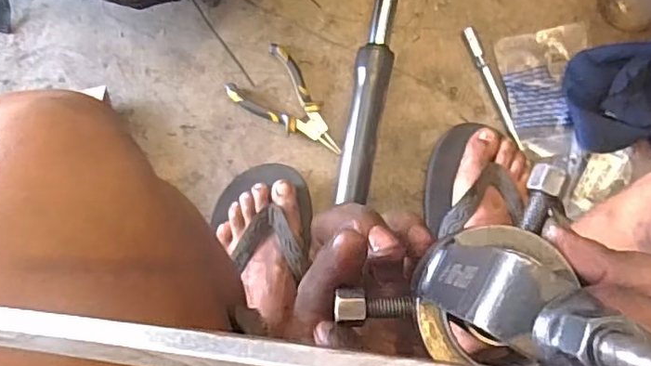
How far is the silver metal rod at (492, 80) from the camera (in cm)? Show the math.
Edge pixels: (465, 26), (523, 149)
True size across the view ≈ 15.2 cm
Size in the image = √((523 − 465)² + (149 − 26)²) = 136 px
Focal length ≈ 570 px
Depth = focal length × true size / size in the image = 570 × 15.2 / 136 = 63.7 cm
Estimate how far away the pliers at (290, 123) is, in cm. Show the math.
Edge pixels: (225, 85), (339, 153)
True size across the view ≈ 15.1 cm
Size in the image = √((339 − 225)² + (153 − 85)²) = 133 px
Depth = focal length × true size / size in the image = 570 × 15.1 / 133 = 64.7 cm
